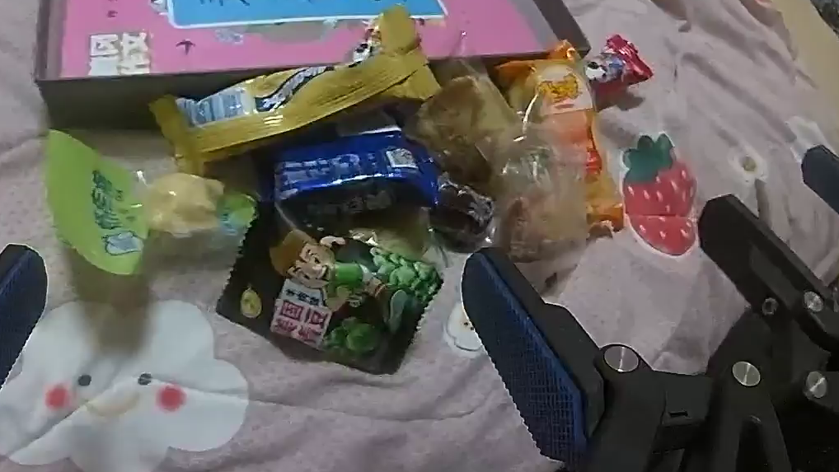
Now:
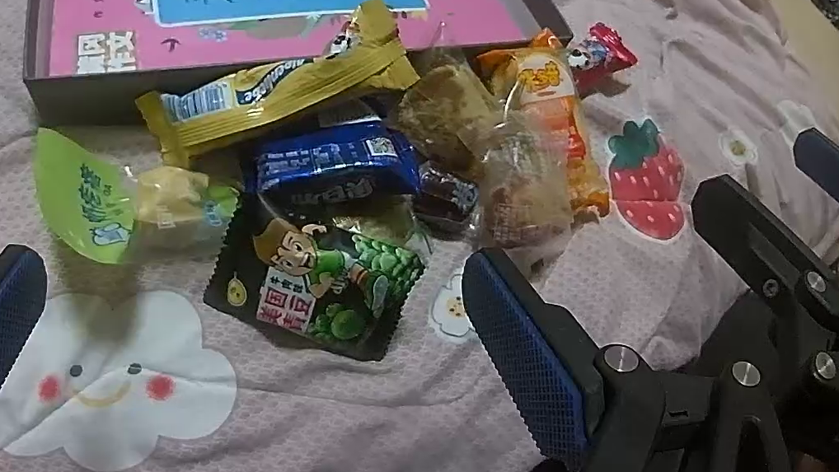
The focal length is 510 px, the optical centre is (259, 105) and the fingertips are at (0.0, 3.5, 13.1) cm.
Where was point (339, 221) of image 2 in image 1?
[356, 232]
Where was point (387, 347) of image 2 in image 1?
[401, 360]
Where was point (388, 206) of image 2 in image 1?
[406, 218]
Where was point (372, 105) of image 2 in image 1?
[392, 115]
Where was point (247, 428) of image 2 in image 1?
[257, 441]
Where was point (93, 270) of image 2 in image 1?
[105, 279]
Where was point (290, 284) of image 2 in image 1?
[306, 297]
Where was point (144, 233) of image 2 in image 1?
[158, 242]
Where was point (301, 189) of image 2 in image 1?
[319, 200]
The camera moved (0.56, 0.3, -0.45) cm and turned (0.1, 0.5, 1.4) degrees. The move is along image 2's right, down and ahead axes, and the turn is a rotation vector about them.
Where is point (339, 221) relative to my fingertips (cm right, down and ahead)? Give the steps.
In image 1: (356, 232)
Lens distortion: small
Corrected for the turn = (356, 232) rotated by (-0.1, -0.5, -1.4) degrees = (355, 230)
Disparity in x = 355 - 339 = 16 px
Pixels from centre = 355 - 259 = 96 px
Depth = (focal length · move right - pixels from centre · move ahead) / disparity = (510 · 0.56 - 96 · (-0.45)) / 16 = (285.6 - (-43.2)) / 16 = 328.8 / 16 = 20.6 cm
Right of the camera = (x - centre x) · depth / focal length = (339 - 259) · 20.6 / 510 = 3.2 cm
Down from the camera = (y - centre y) · depth / focal length = (221 - 105) · 20.6 / 510 = 4.7 cm
From the fingertips = (right, down, depth) - fingertips = (3.2, 4.7, 20.6) - (0.0, 3.5, 13.1) = (3.2, 1.2, 7.5) cm
If I closed now, would that point be between the fingertips? no
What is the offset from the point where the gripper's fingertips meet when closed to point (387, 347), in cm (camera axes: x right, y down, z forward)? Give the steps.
In image 1: (401, 360)
Lens distortion: too large to triangulate
Depth by eye ≈ 17.8 cm
Right of the camera ≈ 5.0 cm
Down from the camera ≈ 9.4 cm
From the fingertips = (right, down, depth) - fingertips = (5.0, 9.4, 17.8) - (0.0, 3.5, 13.1) = (5.0, 5.9, 4.7) cm
If I closed now, would that point be between the fingertips? no
